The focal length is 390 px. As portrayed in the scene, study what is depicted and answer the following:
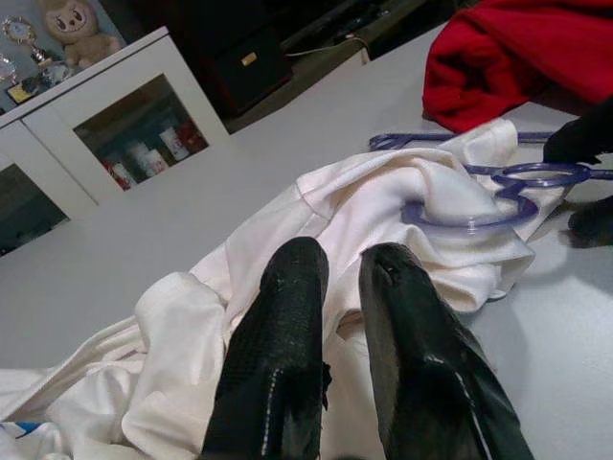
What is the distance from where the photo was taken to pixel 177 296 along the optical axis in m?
0.20

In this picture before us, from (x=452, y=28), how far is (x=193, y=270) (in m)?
0.32

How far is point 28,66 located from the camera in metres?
1.08

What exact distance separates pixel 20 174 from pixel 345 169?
36.87 inches

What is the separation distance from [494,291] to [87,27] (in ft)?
4.37

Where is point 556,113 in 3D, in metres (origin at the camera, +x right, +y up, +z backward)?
(0.186, 0.086, -0.290)

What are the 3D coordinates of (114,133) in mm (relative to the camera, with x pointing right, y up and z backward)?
(-499, 241, -982)

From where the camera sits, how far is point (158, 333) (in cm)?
18.7

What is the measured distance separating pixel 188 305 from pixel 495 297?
15.2 cm

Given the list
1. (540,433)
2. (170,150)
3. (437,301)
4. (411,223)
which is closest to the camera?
(437,301)

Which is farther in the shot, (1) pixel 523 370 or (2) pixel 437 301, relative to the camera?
(1) pixel 523 370

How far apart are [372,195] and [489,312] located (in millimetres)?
79

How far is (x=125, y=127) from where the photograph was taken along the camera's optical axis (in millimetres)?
1002

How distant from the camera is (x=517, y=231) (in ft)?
0.67

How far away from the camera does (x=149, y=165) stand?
108.0 centimetres

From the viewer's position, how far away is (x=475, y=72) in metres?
0.35

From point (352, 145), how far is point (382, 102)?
0.321ft

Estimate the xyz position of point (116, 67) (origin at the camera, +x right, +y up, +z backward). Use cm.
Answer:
(-45.5, 37.7, -90.3)

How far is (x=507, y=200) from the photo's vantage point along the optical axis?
20.9 centimetres

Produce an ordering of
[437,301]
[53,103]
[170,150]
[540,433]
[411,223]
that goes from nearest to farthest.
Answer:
[437,301] < [540,433] < [411,223] < [53,103] < [170,150]

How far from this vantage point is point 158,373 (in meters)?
0.18

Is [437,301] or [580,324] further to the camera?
[580,324]
